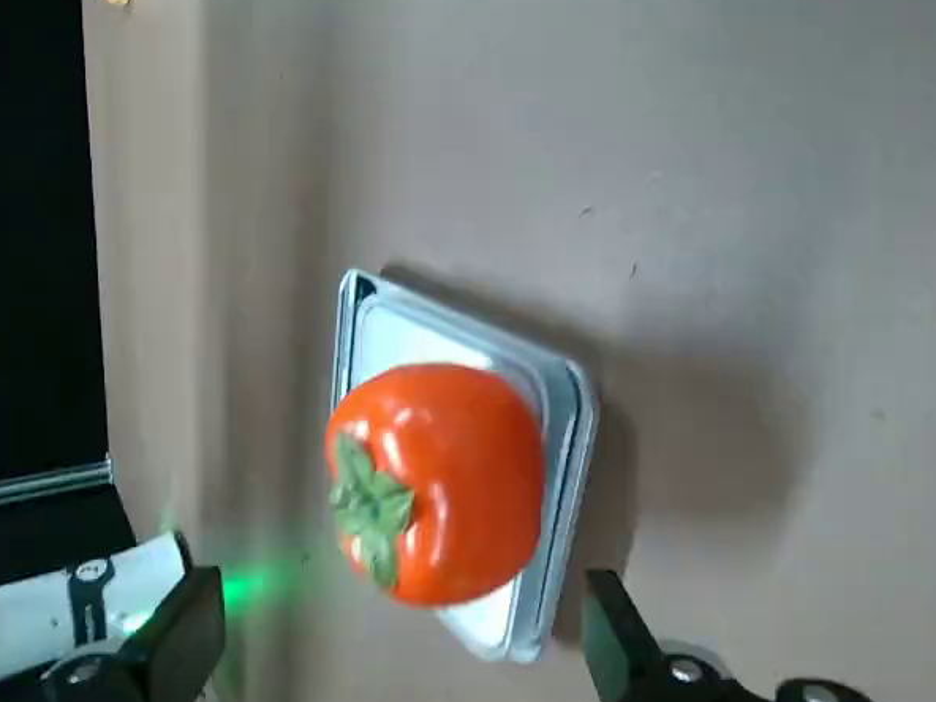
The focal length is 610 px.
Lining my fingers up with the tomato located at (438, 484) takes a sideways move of 0.3 in to the right.
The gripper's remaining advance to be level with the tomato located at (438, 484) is 1.4 in.
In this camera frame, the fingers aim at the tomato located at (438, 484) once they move up.
